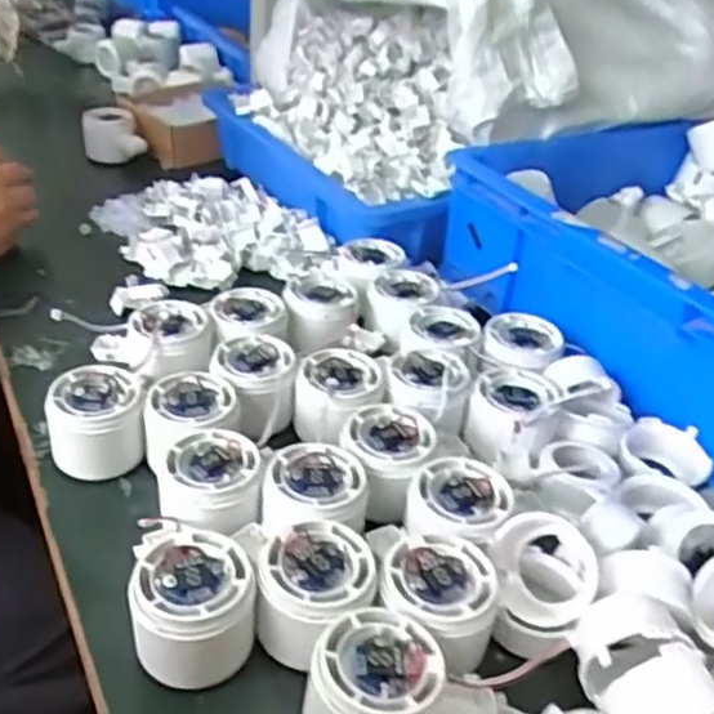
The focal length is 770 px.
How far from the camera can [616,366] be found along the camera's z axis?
57.0 centimetres

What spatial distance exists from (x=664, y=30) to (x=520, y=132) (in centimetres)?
18.9

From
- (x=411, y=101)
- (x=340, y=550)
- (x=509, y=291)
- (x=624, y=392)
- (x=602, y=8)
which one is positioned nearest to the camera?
(x=340, y=550)

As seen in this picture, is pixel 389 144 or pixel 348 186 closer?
pixel 348 186

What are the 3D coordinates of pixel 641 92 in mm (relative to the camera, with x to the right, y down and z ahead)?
(264, -246, 723)

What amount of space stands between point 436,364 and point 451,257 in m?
0.199

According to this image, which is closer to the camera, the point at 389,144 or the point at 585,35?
the point at 585,35

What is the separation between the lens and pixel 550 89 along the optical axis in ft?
2.218

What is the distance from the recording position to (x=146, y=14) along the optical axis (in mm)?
1388

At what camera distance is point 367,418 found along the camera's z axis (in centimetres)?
47.9

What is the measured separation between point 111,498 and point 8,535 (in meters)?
0.193

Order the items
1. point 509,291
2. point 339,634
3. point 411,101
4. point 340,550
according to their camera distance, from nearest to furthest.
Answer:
point 339,634
point 340,550
point 509,291
point 411,101

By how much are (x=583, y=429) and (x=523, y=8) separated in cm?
38.7

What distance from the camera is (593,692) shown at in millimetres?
370

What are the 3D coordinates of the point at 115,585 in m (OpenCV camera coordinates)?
(-0.135, 0.128, 0.431)

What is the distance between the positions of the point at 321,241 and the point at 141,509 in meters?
0.327

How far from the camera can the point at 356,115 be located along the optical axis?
830 mm

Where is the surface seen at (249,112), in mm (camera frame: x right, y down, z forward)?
(-118, -267, 835)

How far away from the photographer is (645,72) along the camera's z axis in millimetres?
716

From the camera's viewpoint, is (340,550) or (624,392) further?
(624,392)

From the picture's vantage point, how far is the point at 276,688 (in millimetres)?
376

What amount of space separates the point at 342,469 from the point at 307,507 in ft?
0.135

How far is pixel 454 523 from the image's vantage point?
0.417 metres
